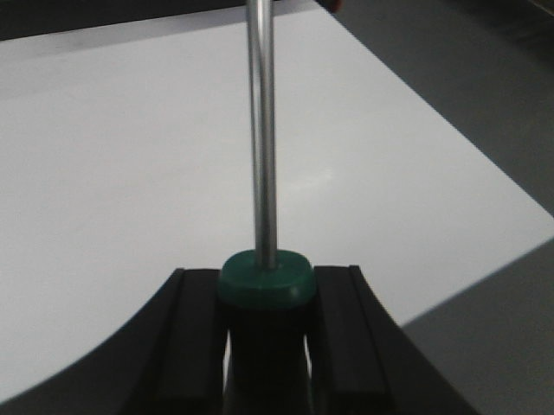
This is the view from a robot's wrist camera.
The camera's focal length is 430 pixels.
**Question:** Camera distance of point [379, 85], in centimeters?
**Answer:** Somewhere near 78.5 centimeters.

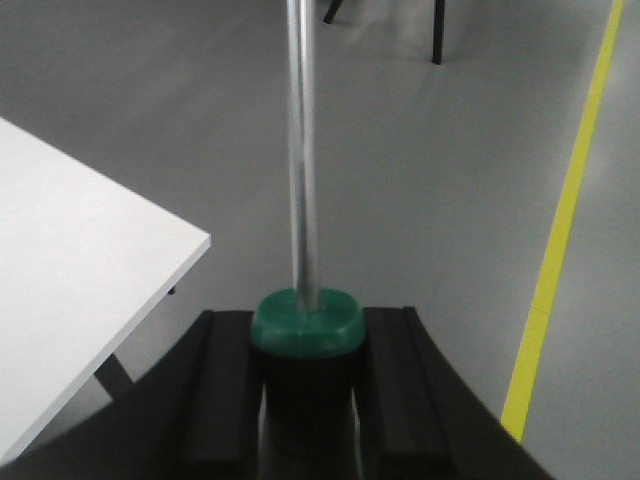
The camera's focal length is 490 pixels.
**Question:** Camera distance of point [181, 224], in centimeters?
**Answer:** Somewhere near 58.1 centimeters.

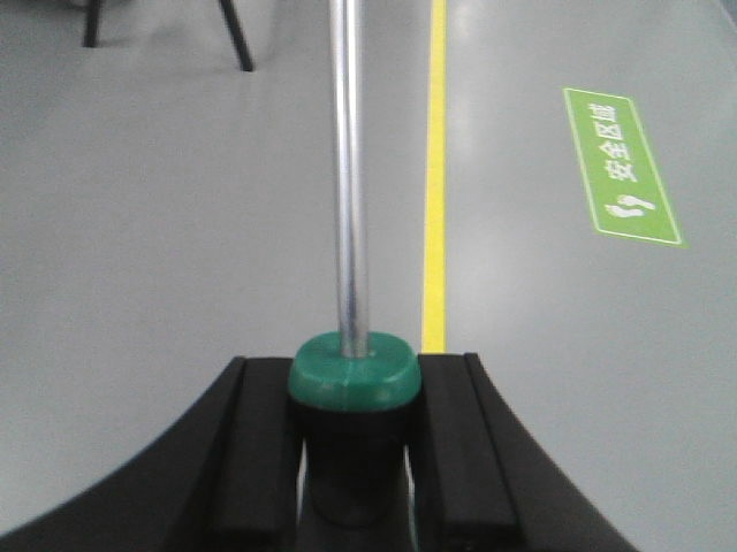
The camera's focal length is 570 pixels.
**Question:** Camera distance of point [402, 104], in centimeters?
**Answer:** Somewhere near 199.5 centimeters.

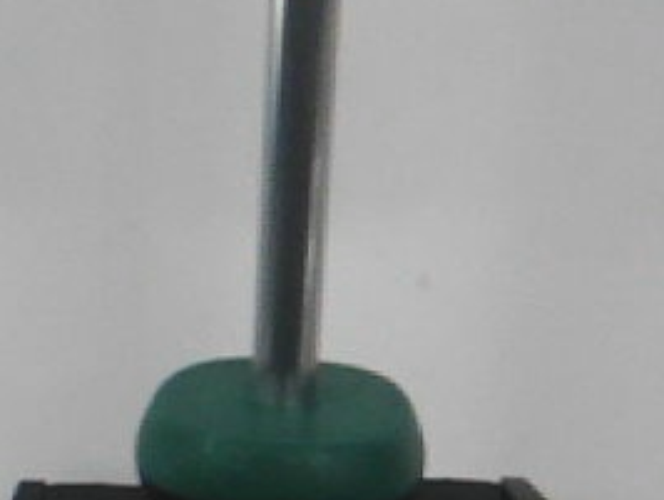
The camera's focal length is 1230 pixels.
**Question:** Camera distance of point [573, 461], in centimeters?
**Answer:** Somewhere near 17.1 centimeters.

